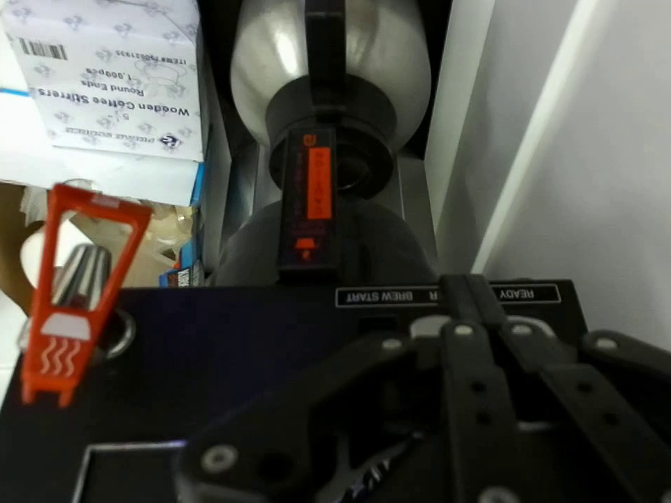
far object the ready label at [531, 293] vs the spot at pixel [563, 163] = the spot at pixel [563, 163]
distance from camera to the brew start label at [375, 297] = 20 centimetres
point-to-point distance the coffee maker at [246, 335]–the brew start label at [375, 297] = 5 centimetres
